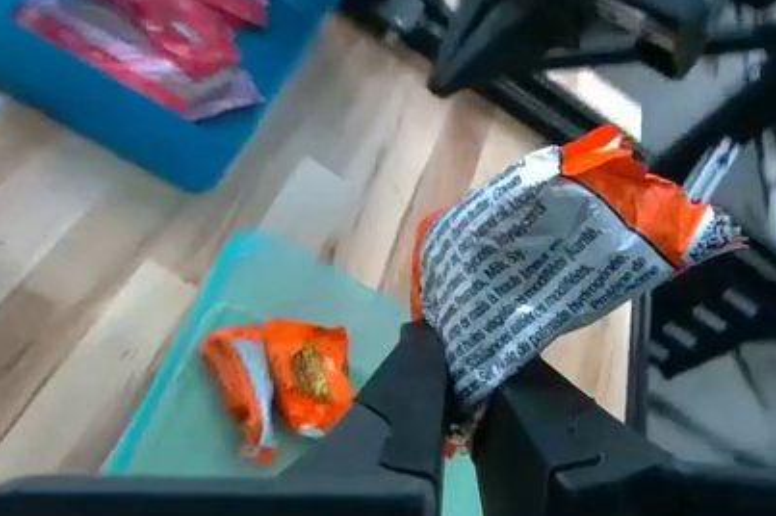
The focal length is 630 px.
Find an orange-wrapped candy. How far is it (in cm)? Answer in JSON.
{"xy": [569, 262], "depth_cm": 8.0}
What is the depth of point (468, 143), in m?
0.57
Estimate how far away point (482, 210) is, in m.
0.09
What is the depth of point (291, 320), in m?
0.37
